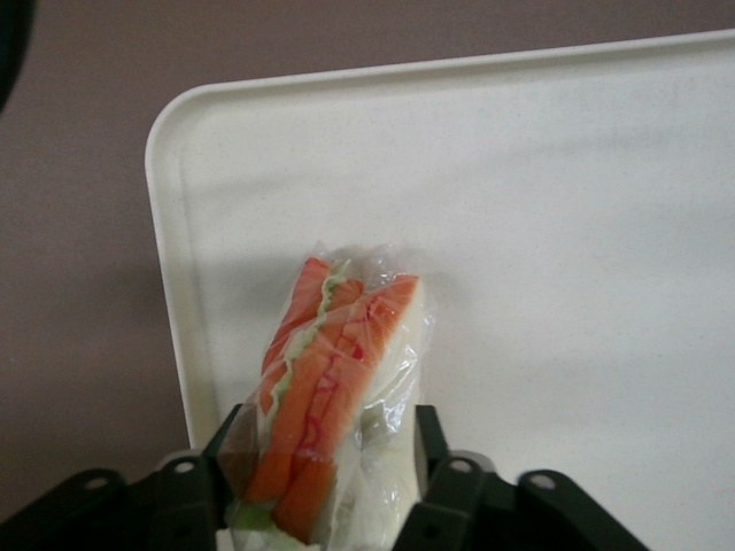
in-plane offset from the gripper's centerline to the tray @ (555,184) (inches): 3.8 to the right; 3.5 up
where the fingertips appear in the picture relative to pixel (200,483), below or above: above
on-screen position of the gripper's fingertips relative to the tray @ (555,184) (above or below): below
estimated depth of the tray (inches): 7.9
